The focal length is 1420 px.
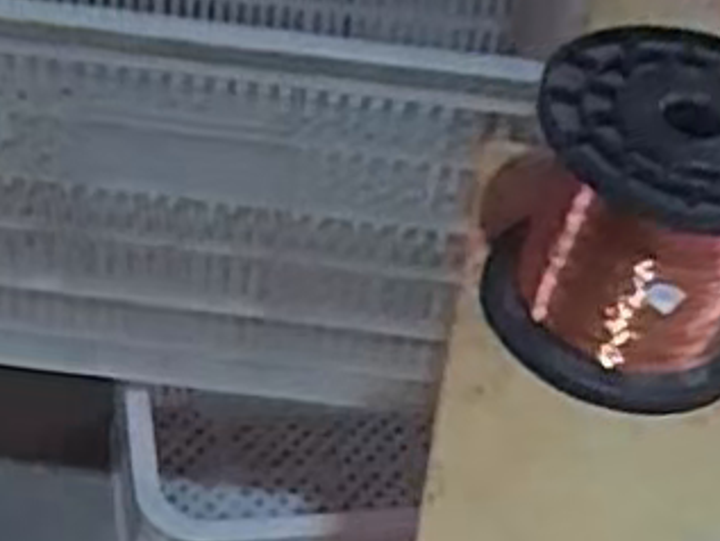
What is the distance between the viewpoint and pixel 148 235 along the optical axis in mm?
909

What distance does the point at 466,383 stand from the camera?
19.03 inches

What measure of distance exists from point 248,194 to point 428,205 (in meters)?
0.11

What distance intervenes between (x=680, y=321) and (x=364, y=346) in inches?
19.74

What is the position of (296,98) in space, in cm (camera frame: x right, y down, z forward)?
(-3.8, -9.9, 83.2)

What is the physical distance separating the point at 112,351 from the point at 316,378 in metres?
0.14

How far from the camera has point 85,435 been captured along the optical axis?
1238 mm

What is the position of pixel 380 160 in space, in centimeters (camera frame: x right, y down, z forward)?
(1.2, -6.7, 87.8)

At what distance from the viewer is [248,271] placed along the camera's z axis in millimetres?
931

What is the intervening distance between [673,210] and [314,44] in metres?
0.39

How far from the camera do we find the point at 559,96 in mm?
469

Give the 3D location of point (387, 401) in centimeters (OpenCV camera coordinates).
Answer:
(1.9, 9.4, 101.8)

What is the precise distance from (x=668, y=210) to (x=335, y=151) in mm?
442

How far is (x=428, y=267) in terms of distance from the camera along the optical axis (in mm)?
931

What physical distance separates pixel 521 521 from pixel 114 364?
22.52 inches

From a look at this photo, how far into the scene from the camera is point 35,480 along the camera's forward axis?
4.304 ft

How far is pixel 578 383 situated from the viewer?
0.49m

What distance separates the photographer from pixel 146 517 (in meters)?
0.98
